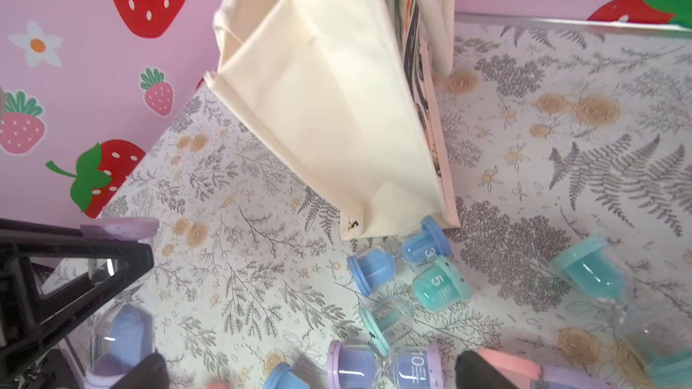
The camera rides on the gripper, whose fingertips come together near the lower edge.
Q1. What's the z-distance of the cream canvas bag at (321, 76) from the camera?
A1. approx. 7.9 inches

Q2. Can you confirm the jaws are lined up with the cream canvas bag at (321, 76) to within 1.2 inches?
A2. no

